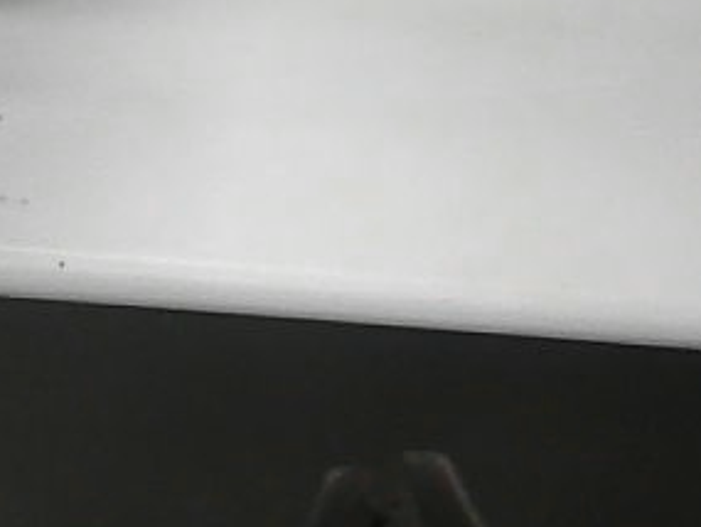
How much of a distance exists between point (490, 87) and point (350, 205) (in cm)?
6.0

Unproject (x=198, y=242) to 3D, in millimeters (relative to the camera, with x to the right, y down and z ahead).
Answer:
(-45, -6, 358)

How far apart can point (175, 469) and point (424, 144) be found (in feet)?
2.34

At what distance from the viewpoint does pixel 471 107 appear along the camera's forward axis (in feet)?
1.23

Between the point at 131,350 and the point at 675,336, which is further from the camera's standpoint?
the point at 131,350

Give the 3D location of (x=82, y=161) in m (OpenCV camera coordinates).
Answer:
(-0.081, -0.031, 0.367)

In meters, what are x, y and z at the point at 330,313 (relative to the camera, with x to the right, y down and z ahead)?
(-0.006, 0.015, 0.357)

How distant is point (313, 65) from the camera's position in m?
0.38

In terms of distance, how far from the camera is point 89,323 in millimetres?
986

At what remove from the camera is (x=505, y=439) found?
102.3cm

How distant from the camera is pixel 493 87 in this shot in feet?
1.24

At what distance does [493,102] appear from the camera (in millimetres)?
375

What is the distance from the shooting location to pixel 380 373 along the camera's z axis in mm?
1011

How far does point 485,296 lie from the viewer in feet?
1.16

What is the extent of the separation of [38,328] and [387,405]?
11.64 inches

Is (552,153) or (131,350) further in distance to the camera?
(131,350)

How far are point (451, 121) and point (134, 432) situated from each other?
726 millimetres

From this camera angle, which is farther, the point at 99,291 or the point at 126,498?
the point at 126,498

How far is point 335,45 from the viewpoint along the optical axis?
38.2cm

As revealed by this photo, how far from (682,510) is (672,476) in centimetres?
2.9

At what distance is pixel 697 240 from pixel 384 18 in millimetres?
120
